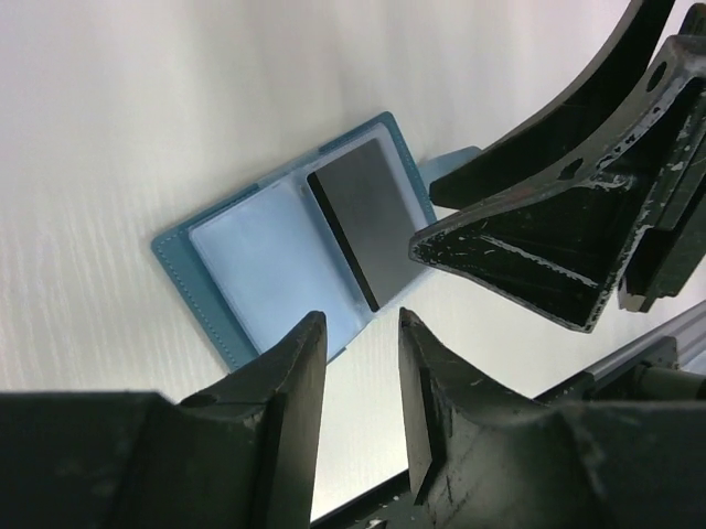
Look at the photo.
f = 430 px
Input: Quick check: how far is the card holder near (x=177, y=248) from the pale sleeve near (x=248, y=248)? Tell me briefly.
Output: I get 3.1 cm.
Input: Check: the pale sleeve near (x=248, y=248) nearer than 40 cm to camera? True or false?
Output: True
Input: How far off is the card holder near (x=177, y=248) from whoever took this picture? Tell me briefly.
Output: Somewhere near 19.1 cm.
